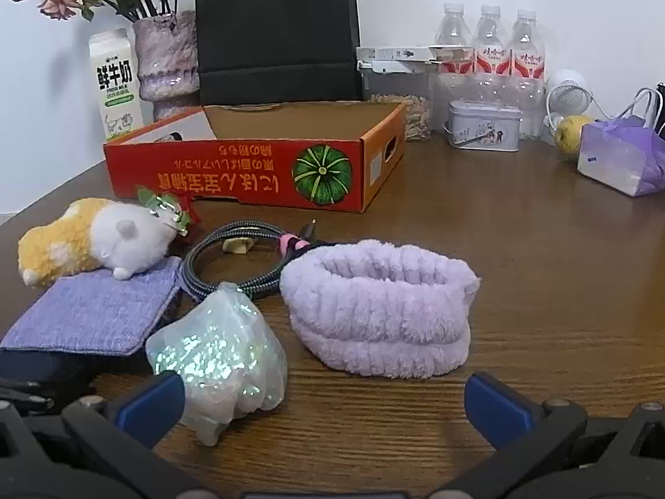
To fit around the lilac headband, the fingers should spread 9.4 centimeters.
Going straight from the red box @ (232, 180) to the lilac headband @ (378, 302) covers 28.4 centimeters.
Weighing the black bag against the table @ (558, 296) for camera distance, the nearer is the table.
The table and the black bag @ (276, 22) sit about 54.9 centimeters from each other.
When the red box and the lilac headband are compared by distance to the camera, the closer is the lilac headband.
